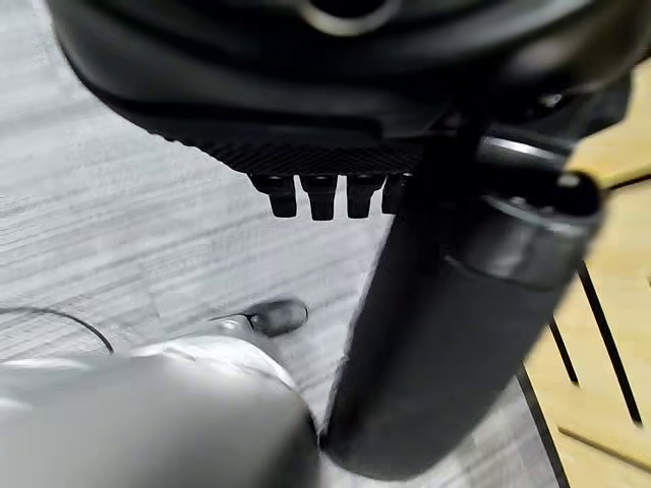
Query: Can you tell how far point [77, 293] is from the camera?
Result: About 21.2 inches.
Query: Who's closer to the camera, point [336, 398] or point [245, 210]?
Result: Point [336, 398].
Query: What is the depth value of point [386, 321]?
Result: About 2.5 inches.
